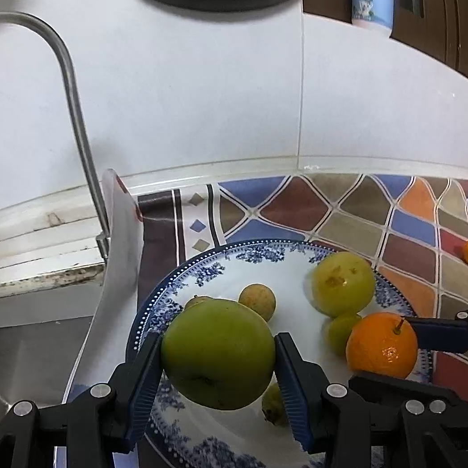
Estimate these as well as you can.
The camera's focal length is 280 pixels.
1. How much distance lies between the blue-and-white plate seen at (x=221, y=466) and the big green apple seen at (x=219, y=352), point to point? Round it.
8cm
2. What's the actual width across the big green apple? Round it.
5cm
